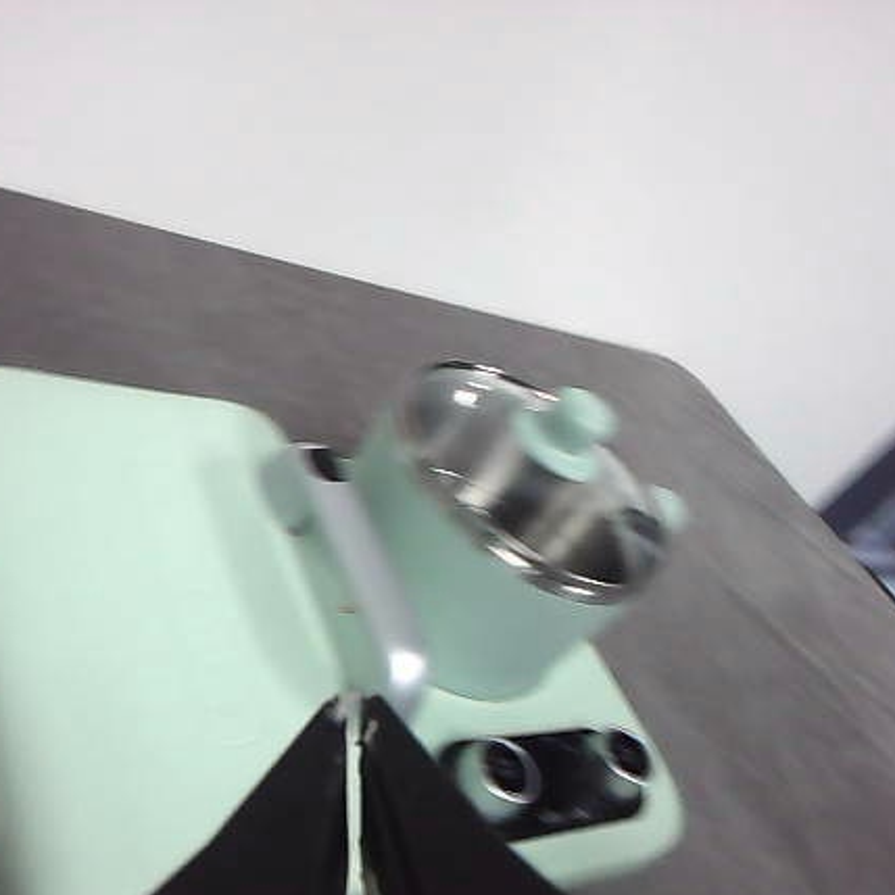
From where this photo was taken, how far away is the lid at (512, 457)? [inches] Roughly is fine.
~18 in
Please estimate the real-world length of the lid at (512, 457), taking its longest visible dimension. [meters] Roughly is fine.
~0.15 m
